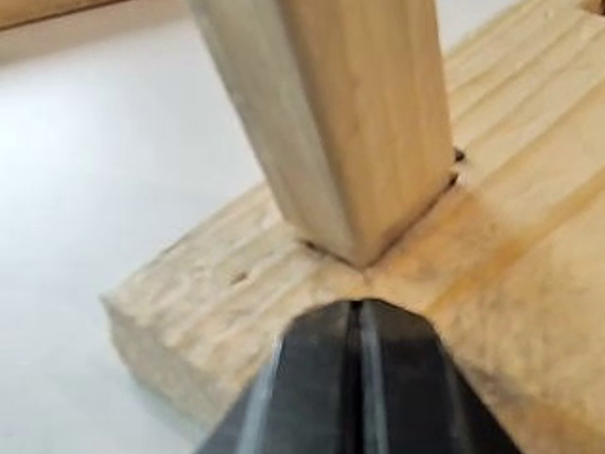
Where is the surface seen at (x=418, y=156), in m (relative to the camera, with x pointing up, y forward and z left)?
(0.014, 0.114, -0.023)

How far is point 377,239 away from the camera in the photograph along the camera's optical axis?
111 mm

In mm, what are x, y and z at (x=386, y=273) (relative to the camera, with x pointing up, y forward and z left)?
(-9, 110, -16)

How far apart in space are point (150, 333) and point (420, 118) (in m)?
0.07

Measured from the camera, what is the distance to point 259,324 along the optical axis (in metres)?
0.10

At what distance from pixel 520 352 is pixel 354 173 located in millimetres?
42

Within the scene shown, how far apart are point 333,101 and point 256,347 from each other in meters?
0.04

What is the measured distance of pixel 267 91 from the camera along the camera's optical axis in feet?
0.32

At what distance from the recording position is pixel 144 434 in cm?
11.1

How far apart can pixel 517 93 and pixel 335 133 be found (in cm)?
7.5

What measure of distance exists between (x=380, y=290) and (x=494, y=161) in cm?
4.6

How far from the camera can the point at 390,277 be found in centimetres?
10.9

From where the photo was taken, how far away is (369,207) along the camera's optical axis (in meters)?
0.11

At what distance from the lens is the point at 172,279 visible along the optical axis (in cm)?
11.2

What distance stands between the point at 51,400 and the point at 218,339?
0.04 m

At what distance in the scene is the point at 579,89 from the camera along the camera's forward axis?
14.9 cm

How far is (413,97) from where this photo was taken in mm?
110

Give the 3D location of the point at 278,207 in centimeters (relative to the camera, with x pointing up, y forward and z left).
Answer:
(0.4, 11.5, 0.5)
